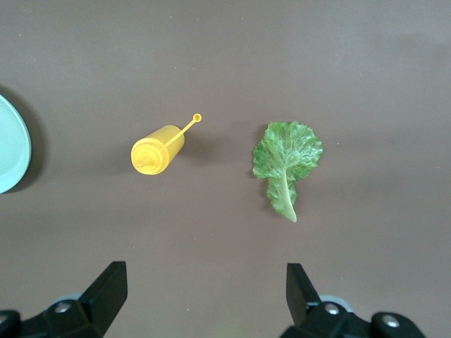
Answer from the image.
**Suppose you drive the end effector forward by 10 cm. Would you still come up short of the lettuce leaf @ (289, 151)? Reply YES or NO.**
YES

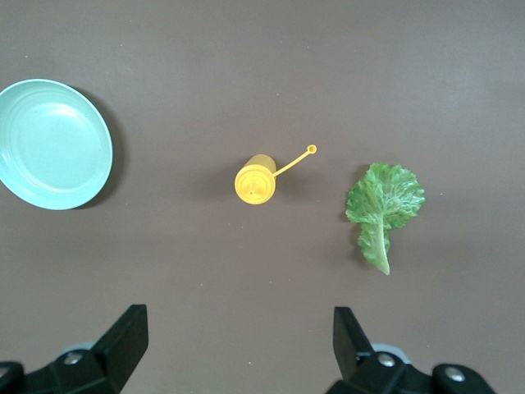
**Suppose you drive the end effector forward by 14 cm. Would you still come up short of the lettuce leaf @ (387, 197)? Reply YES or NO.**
YES

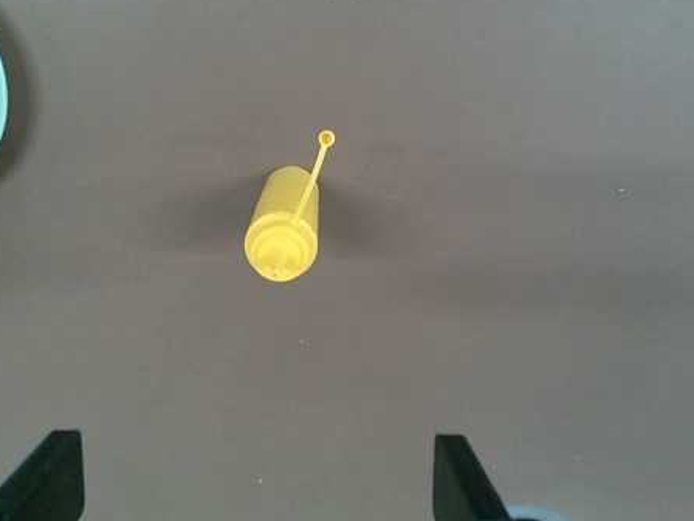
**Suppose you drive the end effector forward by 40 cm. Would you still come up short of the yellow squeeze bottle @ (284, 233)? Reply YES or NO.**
NO

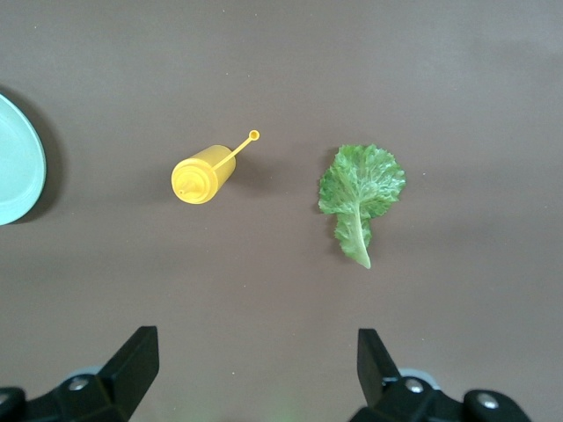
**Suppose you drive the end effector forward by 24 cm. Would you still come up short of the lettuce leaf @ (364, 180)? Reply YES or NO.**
YES

